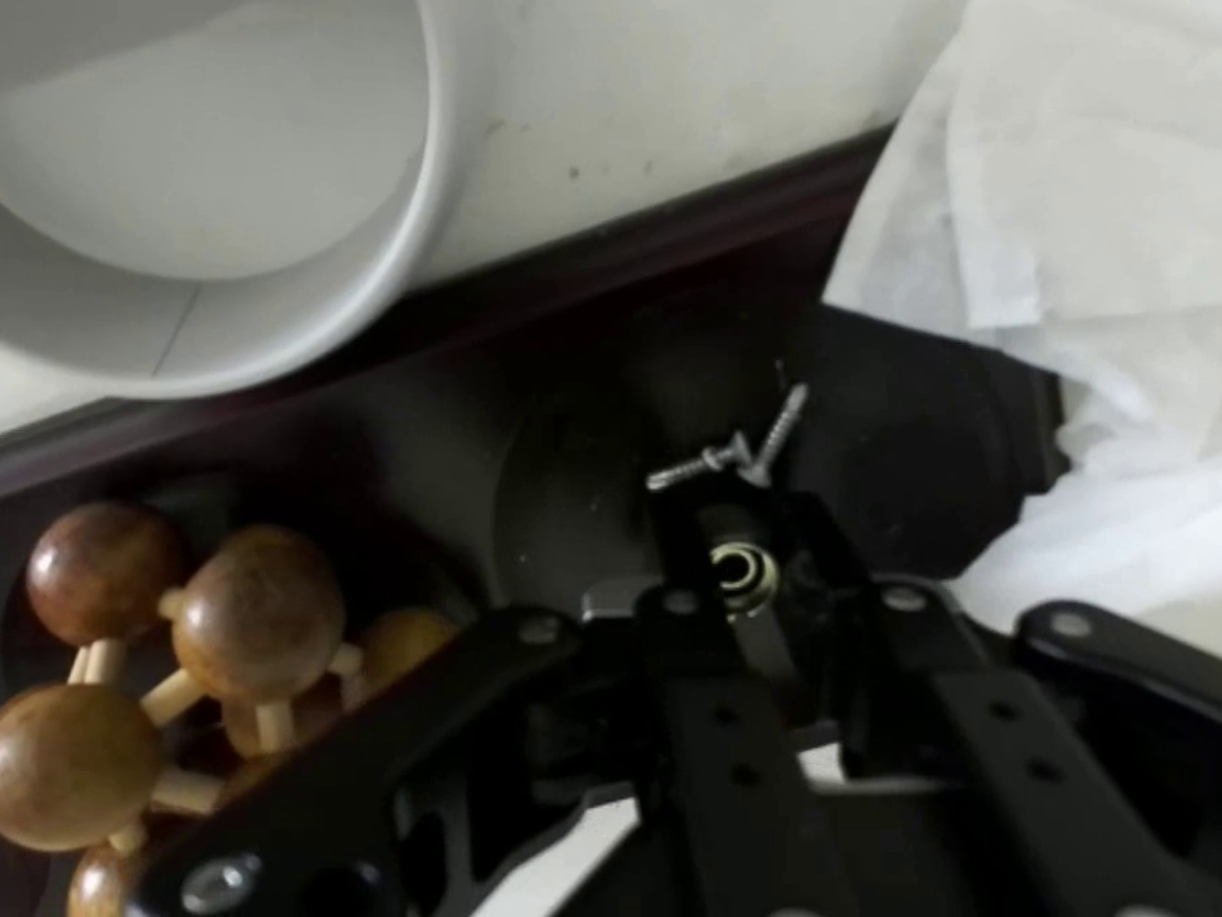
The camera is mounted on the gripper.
Prompt: Give an estimate of the distance between the dark tray seen at 426,467 and the wooden ball model seen at 261,614.
Response: About 40 millimeters

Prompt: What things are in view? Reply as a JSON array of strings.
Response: ["white round container", "wooden balls joined by pegs", "screws", "crumpled white tissue or cloth", "dark tray", "small brass-coloured ring-shaped object", "black gripper", "white surface"]

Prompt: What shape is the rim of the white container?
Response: The rim is round.

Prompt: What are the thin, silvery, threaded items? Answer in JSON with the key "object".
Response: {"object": "screws"}

Prompt: Tell which is farther away: the dark tray seen at 426,467 or the wooden ball model seen at 261,614.
Response: The dark tray

